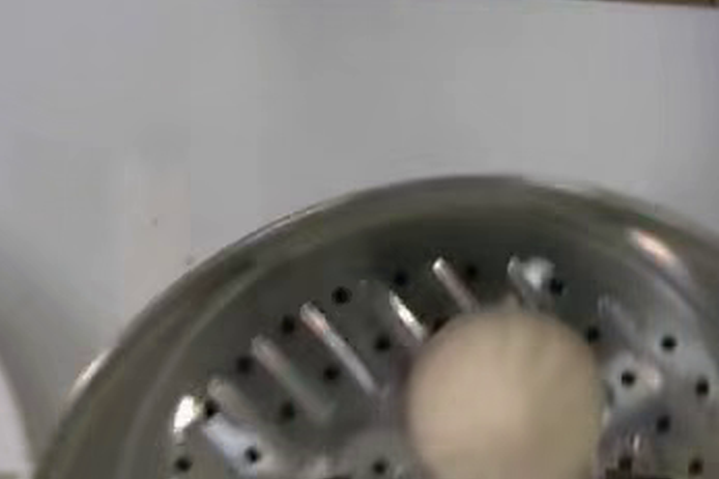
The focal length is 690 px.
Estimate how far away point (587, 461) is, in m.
0.252
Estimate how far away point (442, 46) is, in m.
0.404
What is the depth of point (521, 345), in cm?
24.0
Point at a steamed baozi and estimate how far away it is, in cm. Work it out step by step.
Position in the image: (504, 405)
Opposite edges: (407, 406), (604, 406)
Apparent size = 604 - 407 = 197 px
True size ≈ 7.2 cm
Distance from the camera = focal length × true size / apparent size = 690 × 7.2 / 197 = 25.2 cm
